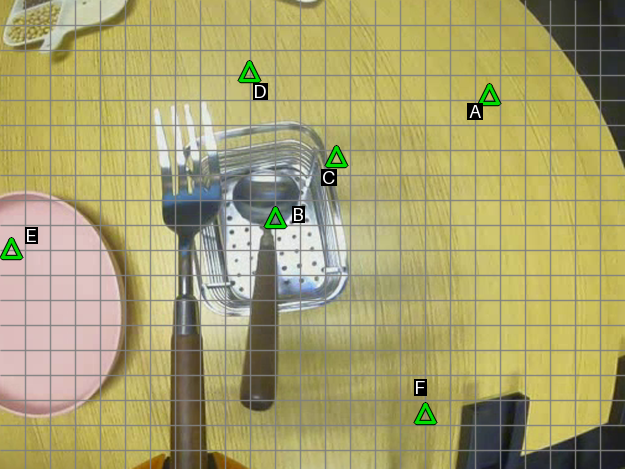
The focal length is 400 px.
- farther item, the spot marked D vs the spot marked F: the spot marked D
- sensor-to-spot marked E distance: 273 mm
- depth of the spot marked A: 317 mm
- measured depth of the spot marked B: 268 mm
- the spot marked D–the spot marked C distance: 117 mm
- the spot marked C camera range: 300 mm
